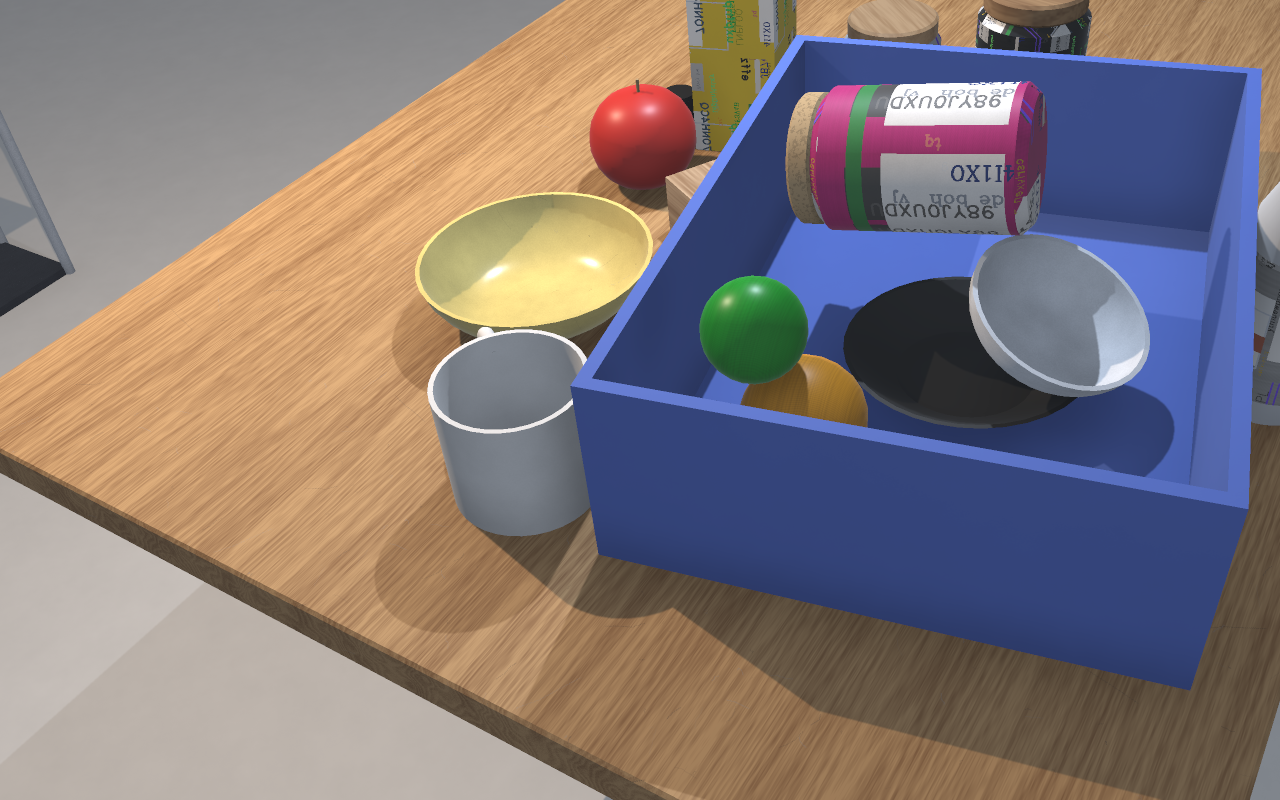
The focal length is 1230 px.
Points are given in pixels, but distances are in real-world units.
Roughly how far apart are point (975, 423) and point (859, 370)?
76 mm

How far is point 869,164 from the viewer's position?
2.297ft

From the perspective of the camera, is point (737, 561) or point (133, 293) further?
point (133, 293)

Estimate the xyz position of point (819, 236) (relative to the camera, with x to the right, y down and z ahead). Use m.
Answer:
(0.129, -0.117, 0.884)

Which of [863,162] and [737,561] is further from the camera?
[863,162]

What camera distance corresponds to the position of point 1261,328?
2.189ft

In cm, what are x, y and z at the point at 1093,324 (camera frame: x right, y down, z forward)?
(26.6, -4.4, 72.3)

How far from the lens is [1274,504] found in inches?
25.77

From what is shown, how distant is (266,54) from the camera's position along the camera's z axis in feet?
9.550

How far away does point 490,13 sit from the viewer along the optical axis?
9.756 feet

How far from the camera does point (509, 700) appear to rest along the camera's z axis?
23.77 inches

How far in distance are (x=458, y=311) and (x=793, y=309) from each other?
291 millimetres

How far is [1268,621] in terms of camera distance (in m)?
0.598

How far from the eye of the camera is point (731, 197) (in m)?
0.763

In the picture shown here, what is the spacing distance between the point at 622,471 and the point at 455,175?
0.466 m

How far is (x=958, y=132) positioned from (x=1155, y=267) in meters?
0.226

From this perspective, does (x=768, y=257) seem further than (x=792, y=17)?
No
